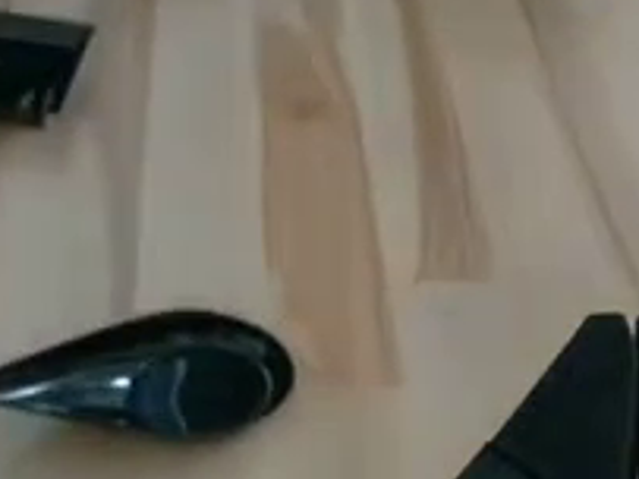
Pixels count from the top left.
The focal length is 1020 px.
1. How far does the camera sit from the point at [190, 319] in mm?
345
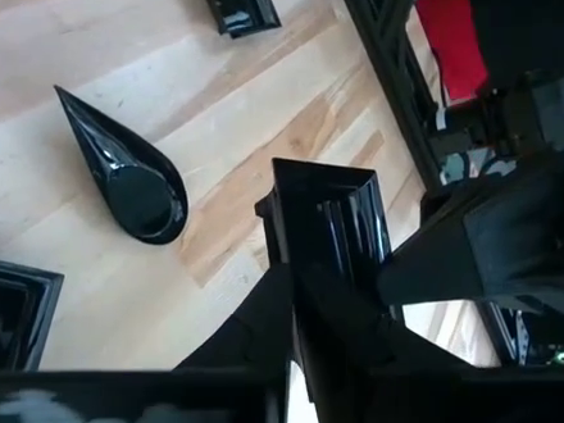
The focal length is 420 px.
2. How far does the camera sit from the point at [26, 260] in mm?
184
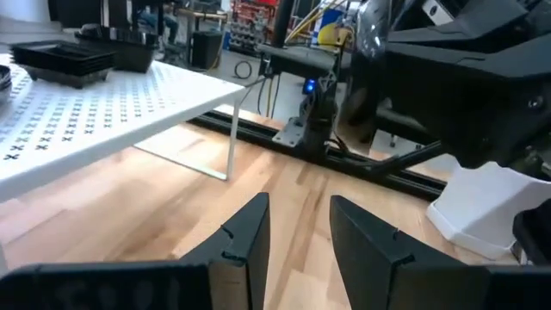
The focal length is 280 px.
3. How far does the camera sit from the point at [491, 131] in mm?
125
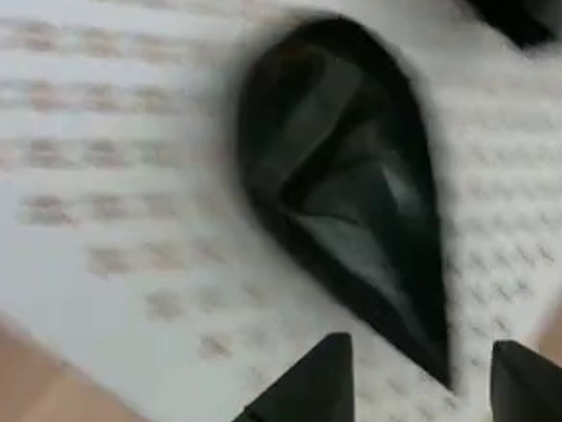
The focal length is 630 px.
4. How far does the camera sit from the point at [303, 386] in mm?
82
